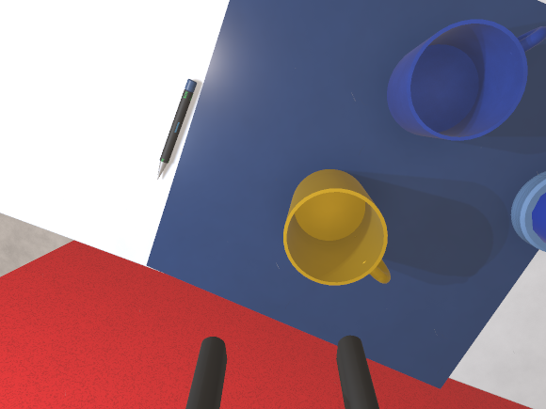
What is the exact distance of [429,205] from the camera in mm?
371

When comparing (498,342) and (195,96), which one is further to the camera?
(498,342)

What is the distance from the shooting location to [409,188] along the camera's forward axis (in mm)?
370

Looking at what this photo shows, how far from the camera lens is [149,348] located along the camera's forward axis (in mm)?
770

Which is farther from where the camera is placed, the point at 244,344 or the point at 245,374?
the point at 244,344

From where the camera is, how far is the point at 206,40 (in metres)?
0.358

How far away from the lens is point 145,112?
0.385 meters

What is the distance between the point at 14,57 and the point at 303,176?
0.354 meters

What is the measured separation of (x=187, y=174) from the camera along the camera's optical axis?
15.61 inches

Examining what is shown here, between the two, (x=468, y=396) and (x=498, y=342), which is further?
(x=468, y=396)

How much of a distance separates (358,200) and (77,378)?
644 millimetres

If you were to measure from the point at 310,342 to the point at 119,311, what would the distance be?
21.16 inches

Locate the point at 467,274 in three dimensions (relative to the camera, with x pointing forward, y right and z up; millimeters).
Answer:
(385, 227, -81)

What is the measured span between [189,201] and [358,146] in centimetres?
20.6

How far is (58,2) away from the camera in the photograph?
1.203 feet

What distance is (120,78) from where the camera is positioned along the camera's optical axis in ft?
1.243

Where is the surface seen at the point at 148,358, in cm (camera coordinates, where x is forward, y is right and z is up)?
(74.2, -27.8, -34.5)
